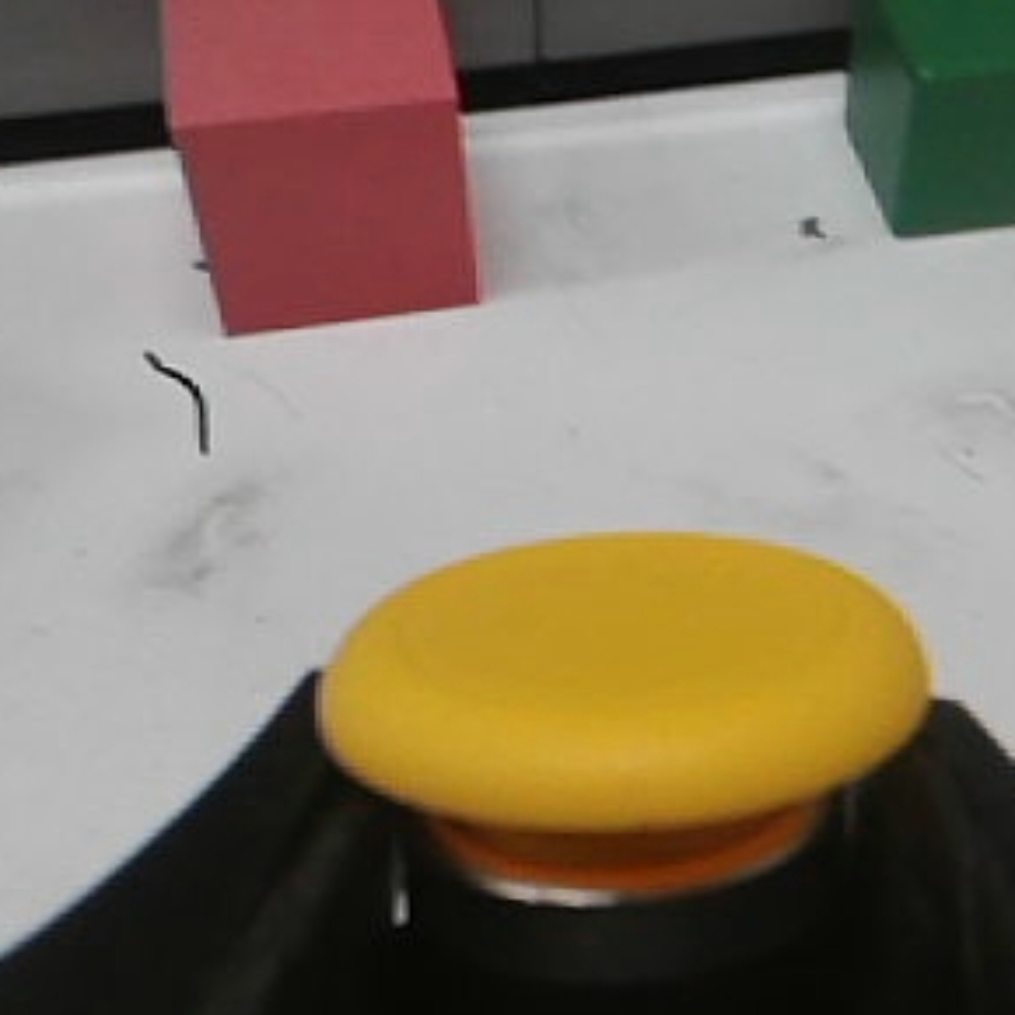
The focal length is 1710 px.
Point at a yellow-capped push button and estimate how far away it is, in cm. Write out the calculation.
Location: (621, 680)
Edge pixels: (319, 691), (924, 674)
Span in the image = √((924 - 319)² + (691 - 674)²) = 605 px
Real span ≈ 3.8 cm
Distance = focal length · real span / span in the image = 1710 · 3.8 / 605 = 10.7 cm
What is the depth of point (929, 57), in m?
0.387
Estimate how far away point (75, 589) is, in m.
0.344
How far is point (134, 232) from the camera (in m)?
0.415
